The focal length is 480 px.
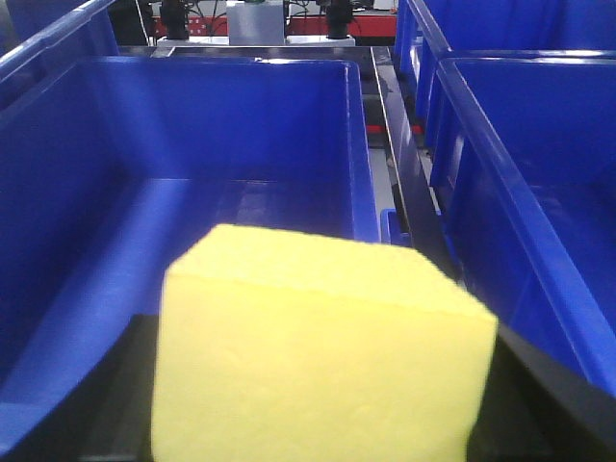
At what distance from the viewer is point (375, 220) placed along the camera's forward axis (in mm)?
337

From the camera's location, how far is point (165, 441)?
7.7 cm

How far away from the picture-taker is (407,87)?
35.14 inches

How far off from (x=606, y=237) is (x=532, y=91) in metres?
0.198

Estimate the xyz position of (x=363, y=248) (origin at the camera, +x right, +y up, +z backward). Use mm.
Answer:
(12, -7, -102)

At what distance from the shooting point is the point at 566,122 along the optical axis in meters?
0.615

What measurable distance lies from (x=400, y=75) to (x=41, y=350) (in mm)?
761

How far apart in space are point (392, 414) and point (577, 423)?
1.06 inches

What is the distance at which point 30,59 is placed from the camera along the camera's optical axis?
1.782ft

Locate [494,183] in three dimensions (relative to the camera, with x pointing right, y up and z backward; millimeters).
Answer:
(151, 26, -386)

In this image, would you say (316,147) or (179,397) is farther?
(316,147)

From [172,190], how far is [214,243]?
59.1 centimetres

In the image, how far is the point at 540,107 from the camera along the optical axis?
0.606 m

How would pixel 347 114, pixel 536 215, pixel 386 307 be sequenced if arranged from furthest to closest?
1. pixel 347 114
2. pixel 536 215
3. pixel 386 307

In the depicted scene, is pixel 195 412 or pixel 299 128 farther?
pixel 299 128

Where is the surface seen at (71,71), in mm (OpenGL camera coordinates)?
(-278, 170, -566)

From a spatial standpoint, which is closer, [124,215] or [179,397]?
[179,397]

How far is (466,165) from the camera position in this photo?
1.556 ft

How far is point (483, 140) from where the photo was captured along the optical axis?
42.9 centimetres

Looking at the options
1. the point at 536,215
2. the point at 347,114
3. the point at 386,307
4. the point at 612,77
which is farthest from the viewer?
the point at 612,77

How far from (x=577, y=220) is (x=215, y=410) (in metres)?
0.635

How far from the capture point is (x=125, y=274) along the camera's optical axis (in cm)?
52.5

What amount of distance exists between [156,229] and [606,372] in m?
0.487
